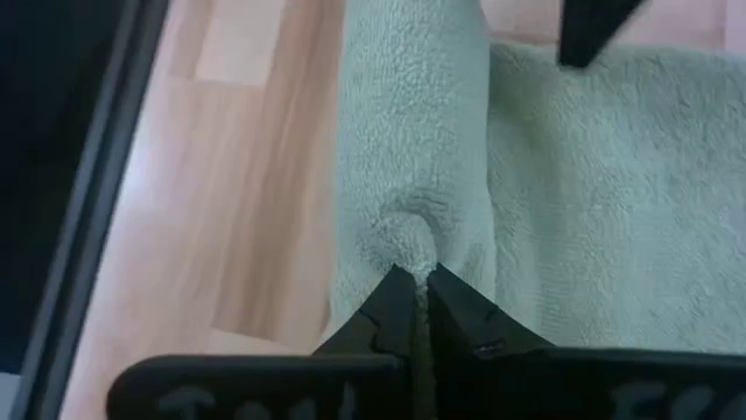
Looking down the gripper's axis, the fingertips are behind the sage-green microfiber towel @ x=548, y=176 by 39 mm.
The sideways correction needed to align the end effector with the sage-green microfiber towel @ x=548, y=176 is 54 mm to the right.
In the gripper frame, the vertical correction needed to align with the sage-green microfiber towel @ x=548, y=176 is 19 mm up.
